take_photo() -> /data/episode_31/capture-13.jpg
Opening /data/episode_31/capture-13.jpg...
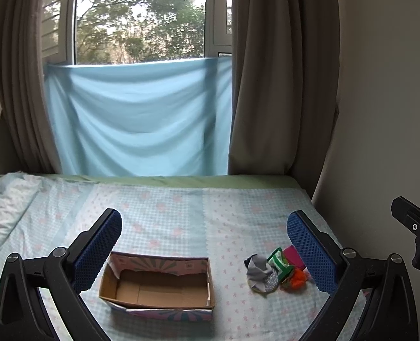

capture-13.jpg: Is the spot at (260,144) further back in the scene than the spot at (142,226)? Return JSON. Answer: {"value": true}
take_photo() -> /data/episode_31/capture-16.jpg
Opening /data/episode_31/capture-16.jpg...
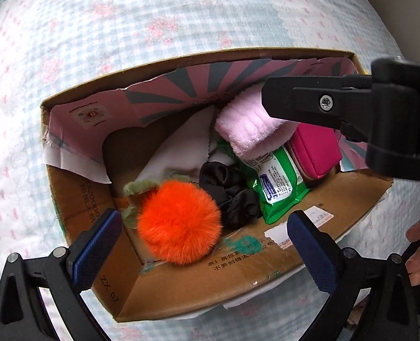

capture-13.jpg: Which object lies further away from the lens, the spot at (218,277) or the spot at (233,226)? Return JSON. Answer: {"value": "spot at (233,226)"}
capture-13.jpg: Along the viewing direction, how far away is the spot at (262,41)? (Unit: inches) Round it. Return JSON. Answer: {"value_in": 28}
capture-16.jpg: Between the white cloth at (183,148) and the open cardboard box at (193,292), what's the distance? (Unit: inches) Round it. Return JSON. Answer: {"value_in": 5}
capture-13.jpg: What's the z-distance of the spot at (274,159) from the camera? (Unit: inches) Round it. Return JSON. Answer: {"value_in": 40}
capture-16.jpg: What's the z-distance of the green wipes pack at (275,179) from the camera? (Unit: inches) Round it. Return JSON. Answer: {"value_in": 8}
